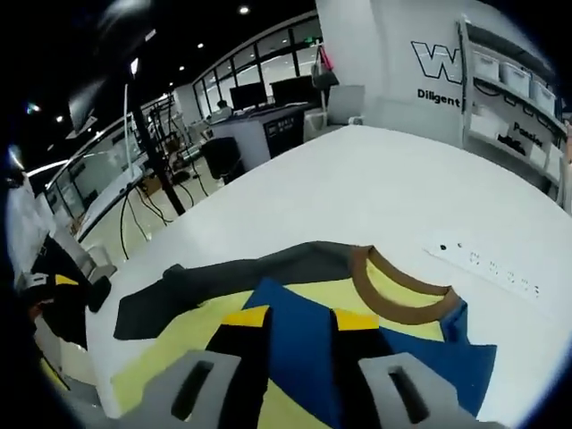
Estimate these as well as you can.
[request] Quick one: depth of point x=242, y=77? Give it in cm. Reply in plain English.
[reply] Approximately 338.7 cm.
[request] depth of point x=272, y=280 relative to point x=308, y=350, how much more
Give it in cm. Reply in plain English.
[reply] By about 6.6 cm.
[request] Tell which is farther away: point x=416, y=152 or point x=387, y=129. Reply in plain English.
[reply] Point x=387, y=129 is more distant.
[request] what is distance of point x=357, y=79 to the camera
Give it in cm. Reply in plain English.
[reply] It's 162.7 cm away.
